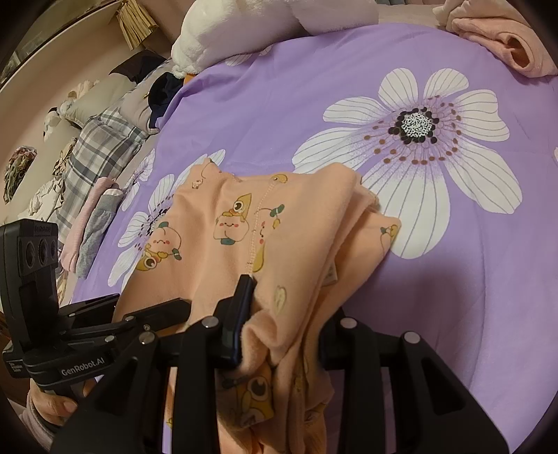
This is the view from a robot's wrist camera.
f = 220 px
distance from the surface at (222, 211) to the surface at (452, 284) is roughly 17 cm
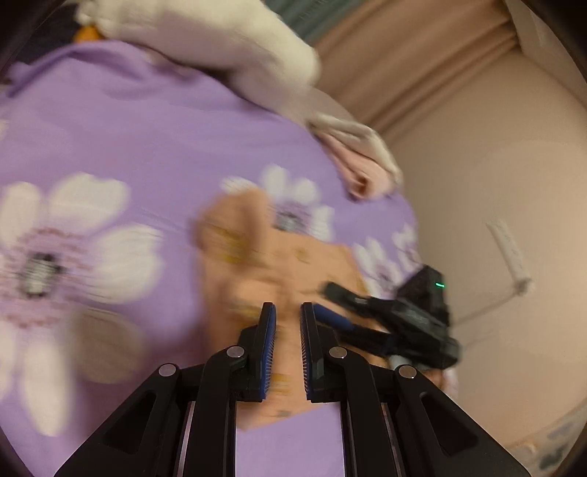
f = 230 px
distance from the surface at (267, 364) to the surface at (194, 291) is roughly 15 cm
